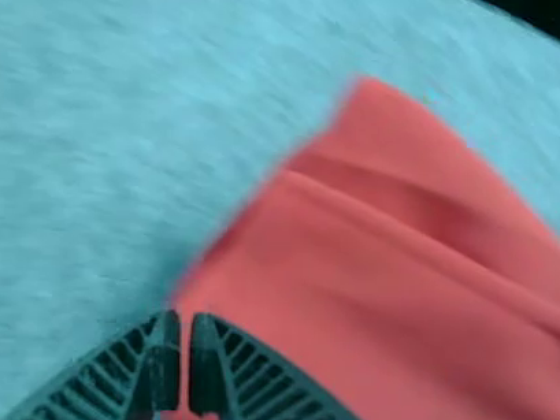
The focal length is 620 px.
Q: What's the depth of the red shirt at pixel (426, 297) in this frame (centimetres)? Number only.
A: 20.2
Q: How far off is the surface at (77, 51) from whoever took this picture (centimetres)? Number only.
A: 39.2
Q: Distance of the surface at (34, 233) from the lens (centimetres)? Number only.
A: 33.4
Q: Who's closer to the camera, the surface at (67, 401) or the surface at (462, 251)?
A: surface at (67, 401)
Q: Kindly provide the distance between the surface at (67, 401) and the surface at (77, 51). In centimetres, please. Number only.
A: 33.6
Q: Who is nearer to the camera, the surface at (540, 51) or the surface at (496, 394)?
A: surface at (496, 394)
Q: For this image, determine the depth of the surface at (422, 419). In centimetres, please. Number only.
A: 19.9
